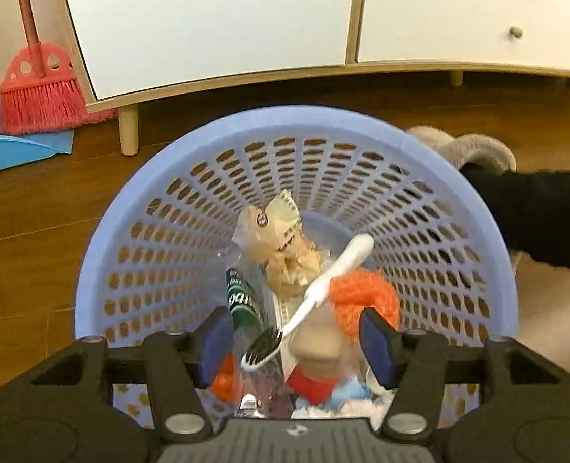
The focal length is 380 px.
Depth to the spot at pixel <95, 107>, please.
About 481 mm.
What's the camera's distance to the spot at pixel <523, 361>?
About 77 mm.
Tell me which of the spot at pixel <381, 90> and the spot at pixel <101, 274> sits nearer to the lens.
The spot at pixel <101, 274>.
